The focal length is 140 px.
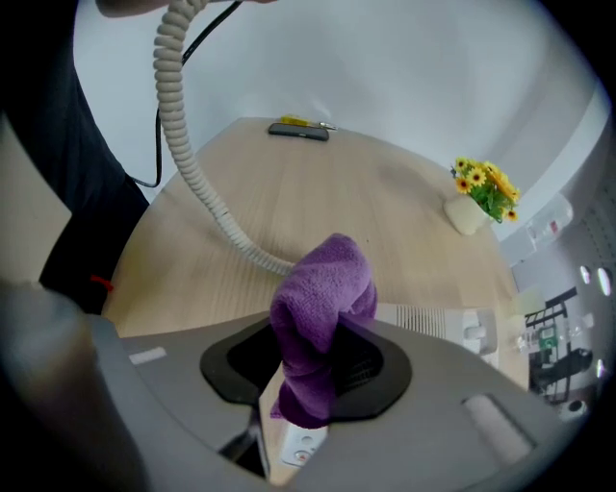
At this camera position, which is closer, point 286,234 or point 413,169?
point 286,234

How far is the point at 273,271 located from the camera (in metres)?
0.147

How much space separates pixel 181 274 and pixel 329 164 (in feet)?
1.019

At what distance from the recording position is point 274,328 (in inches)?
2.96

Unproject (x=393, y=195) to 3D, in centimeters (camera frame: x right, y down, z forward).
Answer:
(16.9, -9.5, 26.3)

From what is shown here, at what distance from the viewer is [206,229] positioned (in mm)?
162

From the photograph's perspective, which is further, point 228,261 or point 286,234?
point 286,234

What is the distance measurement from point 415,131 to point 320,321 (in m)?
0.733

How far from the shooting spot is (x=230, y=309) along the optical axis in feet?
0.397

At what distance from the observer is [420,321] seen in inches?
5.52

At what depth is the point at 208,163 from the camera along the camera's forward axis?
0.778 ft

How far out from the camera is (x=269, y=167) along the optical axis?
0.808 ft

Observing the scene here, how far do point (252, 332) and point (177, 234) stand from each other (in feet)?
0.581

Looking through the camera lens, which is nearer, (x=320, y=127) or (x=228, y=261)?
(x=228, y=261)

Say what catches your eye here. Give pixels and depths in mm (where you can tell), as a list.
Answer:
- coiled cord [197, 168]
- cloth [322, 303]: 75 mm

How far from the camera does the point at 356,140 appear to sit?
1.309 ft

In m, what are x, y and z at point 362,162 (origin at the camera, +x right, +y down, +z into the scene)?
(0.127, -0.192, 0.314)

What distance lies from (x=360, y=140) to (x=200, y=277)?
54.3cm
